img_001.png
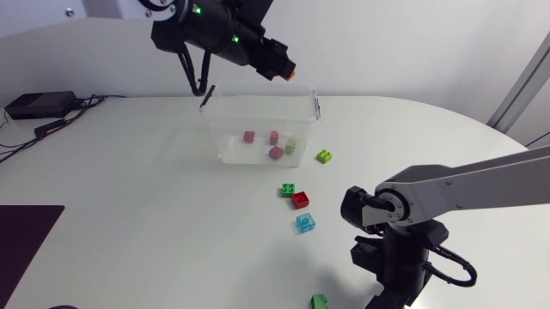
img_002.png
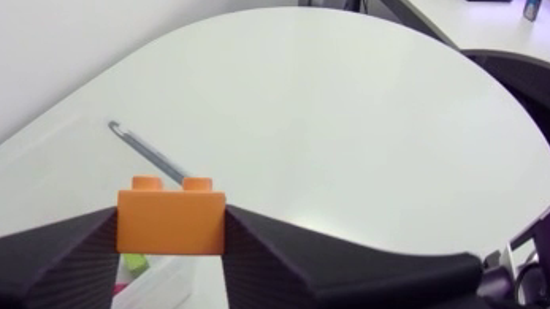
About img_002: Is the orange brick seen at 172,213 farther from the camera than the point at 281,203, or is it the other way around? the point at 281,203
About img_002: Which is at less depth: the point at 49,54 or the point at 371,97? the point at 49,54
